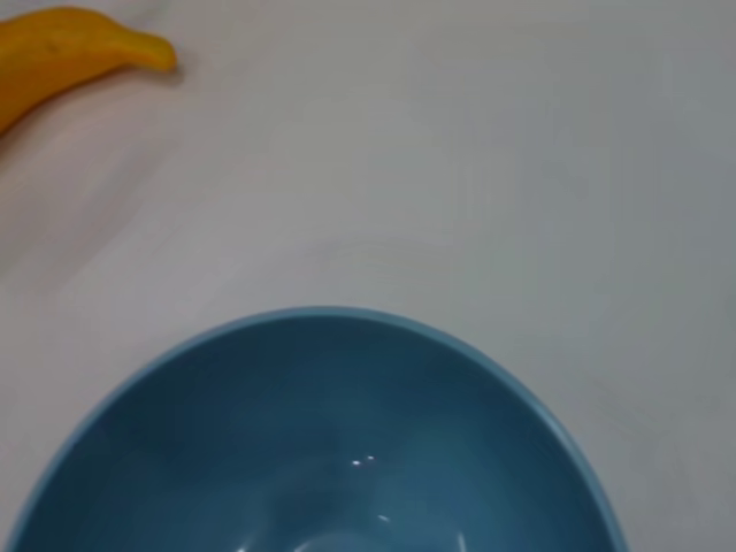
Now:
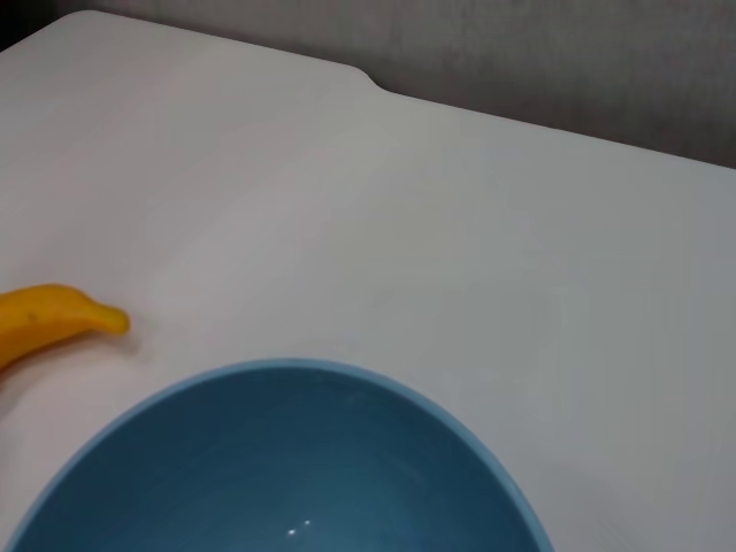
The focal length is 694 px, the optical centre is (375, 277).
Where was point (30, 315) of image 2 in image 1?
[50, 45]
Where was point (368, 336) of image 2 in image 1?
[482, 85]
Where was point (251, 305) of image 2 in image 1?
[325, 41]
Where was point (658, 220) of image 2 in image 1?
out of view
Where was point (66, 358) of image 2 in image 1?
[100, 103]
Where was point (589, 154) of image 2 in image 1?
out of view
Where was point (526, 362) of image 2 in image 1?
[703, 124]
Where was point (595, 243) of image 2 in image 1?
out of view
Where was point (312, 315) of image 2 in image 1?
[406, 56]
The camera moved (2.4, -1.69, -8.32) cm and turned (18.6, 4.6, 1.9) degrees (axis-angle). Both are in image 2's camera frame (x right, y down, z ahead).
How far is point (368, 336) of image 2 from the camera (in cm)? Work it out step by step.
In image 1: (482, 85)
Lens distortion: small
Corrected for the turn = (482, 85) rotated by (-18.6, -4.6, -1.9) degrees = (420, 313)
Disparity in x = 420 - 368 = 52 px
Pixels from centre = 420 - 375 = 45 px
Depth = (focal length * move right - pixels from centre * move ahead) / disparity = (694 * 2.4 - 45 * (-8.32)) / 52 = (1665.6 - (-374.4)) / 52 = 2040 / 52 = 39.2 cm
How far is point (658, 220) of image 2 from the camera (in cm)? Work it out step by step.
In image 1: out of view, so can't triangulate
Depth by eye ~ 43.6 cm
